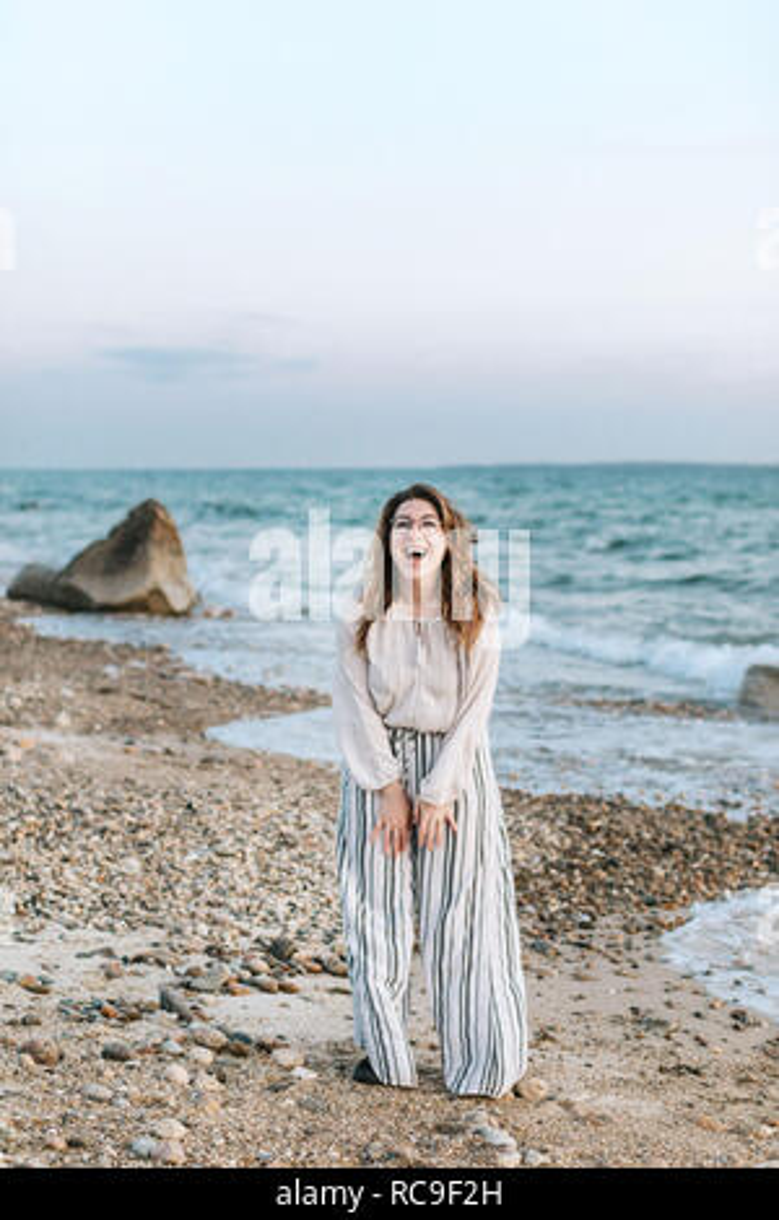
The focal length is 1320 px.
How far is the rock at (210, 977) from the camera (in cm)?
535.5
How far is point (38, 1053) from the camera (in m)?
4.39
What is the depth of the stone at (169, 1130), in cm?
390.8
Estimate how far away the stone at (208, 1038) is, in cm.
469.5
